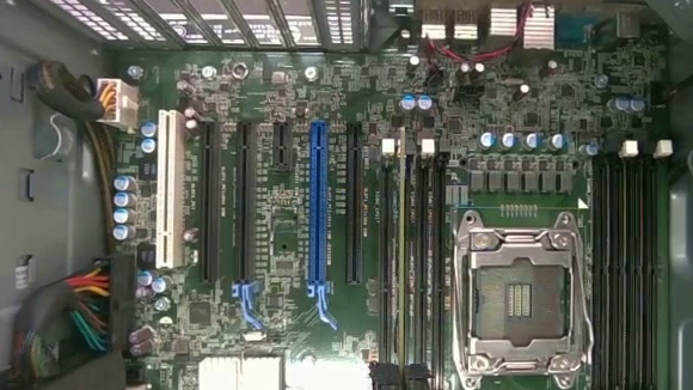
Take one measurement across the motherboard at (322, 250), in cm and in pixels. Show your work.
True span ≈ 30.9 cm
Edge pixels: (132, 252), (667, 247)
Apparent span = sqrt((667 - 132)^2 + (252 - 247)^2) = 535 px
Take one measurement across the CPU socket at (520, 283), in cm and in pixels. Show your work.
True span ≈ 8.2 cm
Edge pixels: (520, 229), (522, 374)
Apparent span = sqrt((522 - 520)^2 + (374 - 229)^2) = 145 px
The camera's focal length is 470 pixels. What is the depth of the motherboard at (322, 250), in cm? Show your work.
Depth = focal length * true span / apparent span = 470 * 30.9 / 535 = 27.1 cm
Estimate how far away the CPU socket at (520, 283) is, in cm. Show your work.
Depth = focal length * true span / apparent span = 470 * 8.2 / 145 = 26.6 cm
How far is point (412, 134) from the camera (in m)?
0.272
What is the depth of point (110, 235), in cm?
26.3
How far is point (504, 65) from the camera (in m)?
0.275
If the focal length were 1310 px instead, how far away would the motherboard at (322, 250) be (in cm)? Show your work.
Depth = focal length * true span / apparent span = 1310 * 30.9 / 535 = 75.7 cm
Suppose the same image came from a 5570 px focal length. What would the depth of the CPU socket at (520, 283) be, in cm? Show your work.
Depth = focal length * true span / apparent span = 5570 * 8.2 / 145 = 315.0 cm
